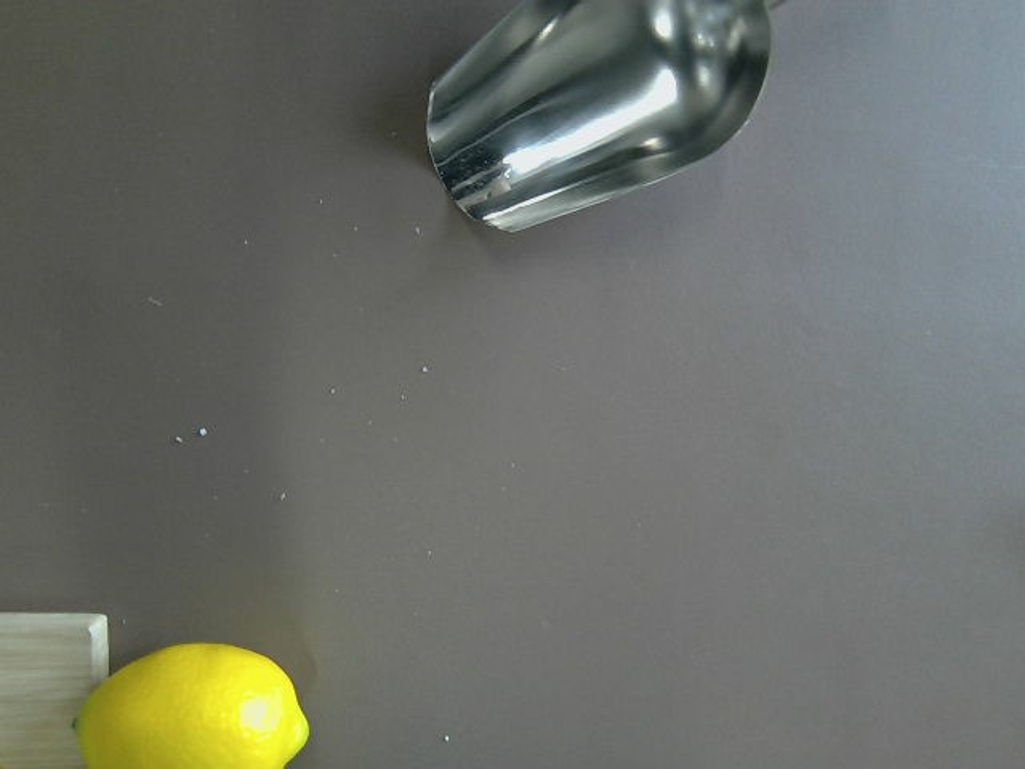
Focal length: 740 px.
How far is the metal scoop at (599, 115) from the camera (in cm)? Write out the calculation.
True size ≈ 13.6 cm
Edges: (428, 115), (748, 115)
Apparent size = 748 - 428 = 320 px
Depth = focal length · true size / apparent size = 740 · 13.6 / 320 = 31.4 cm
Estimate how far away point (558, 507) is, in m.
0.358
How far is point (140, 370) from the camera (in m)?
0.328
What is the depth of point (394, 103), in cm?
33.0
